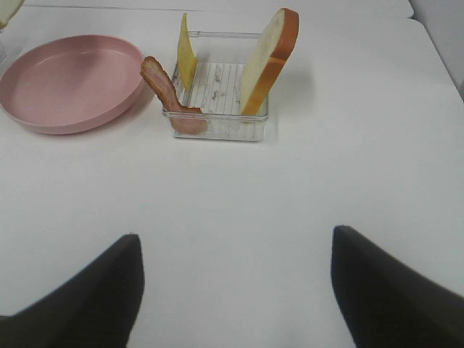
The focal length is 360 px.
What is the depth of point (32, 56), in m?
0.565
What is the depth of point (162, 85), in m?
0.443
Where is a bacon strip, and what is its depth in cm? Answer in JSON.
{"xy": [155, 76], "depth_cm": 43.6}
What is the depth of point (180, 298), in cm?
35.0
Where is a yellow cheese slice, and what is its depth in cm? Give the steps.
Position in the image: (187, 61)
Edge pixels: (187, 28), (187, 90)
Apparent size = 90 − 28 = 62 px
True size ≈ 9.0 cm
Depth = focal length × true size ÷ apparent size = 360 × 9.0 ÷ 62 = 52.3 cm
